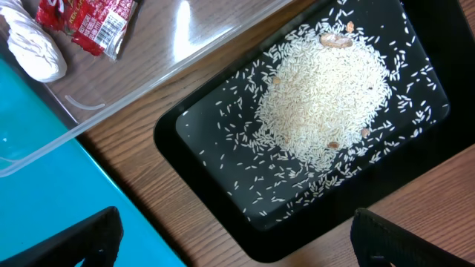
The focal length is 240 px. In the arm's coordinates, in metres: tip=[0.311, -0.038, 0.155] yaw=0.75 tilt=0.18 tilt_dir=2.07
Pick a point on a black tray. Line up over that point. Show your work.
Black tray: pixel (269, 239)
Where the gripper would land: (229, 127)
Error right in the image ≈ 0.046 m
Error up in the image ≈ -0.129 m
Image right, in the arm's axes = (cos(yaw), sin(yaw)) = (cos(0.75), sin(0.75)) = (0.732, 0.682)
Image up, in the arm's axes = (-sin(yaw), cos(yaw)) = (-0.682, 0.732)
Move = error right * image right + error up * image up = 0.046 * (0.732, 0.682) + (-0.129) * (-0.682, 0.732) = (0.122, -0.063) m
New position = tip + move = (0.311, -0.038) + (0.122, -0.063) = (0.433, -0.101) m
Distance to move = sqrt(0.122^2 + (-0.063)^2) = 0.137 m
Lined up before moving (within 0.02 m)? 0.137 >= 0.02, so no
